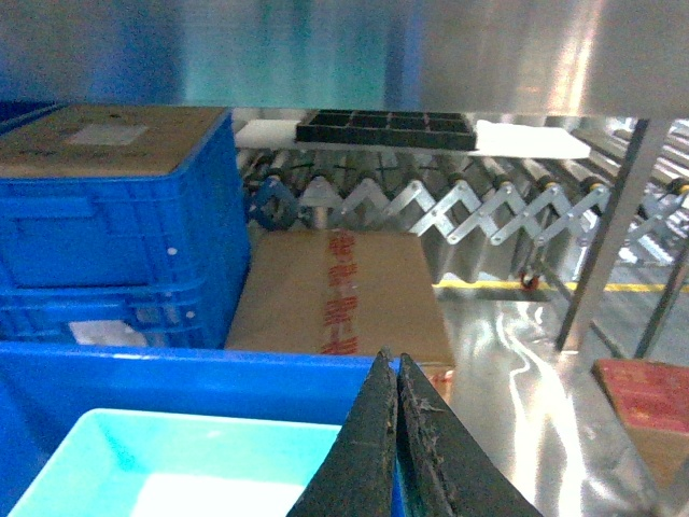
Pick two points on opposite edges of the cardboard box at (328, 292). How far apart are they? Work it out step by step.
Real size ≈ 37.1 cm
Edges: (246, 284), (436, 303)
Size in pixels = √((436 - 246)² + (303 - 284)²) = 191 px
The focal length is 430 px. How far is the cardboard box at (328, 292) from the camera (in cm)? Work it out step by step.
Distance from the camera = focal length × real size / size in pixels = 430 × 37.1 / 191 = 83.5 cm
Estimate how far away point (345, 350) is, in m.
0.714
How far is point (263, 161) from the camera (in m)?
1.163
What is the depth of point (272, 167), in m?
1.107
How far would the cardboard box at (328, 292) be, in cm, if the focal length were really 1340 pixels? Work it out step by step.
Distance from the camera = focal length × real size / size in pixels = 1340 × 37.1 / 191 = 260.3 cm
